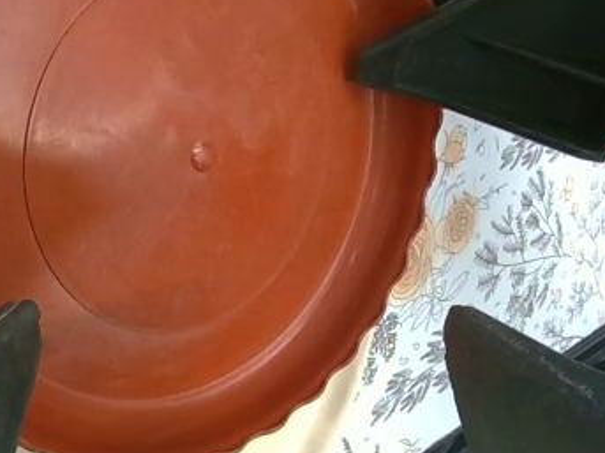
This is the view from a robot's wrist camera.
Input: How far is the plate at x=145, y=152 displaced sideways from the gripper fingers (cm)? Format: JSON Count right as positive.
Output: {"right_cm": -2.6}
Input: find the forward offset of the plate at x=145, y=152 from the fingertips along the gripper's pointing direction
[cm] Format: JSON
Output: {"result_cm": 5.3}
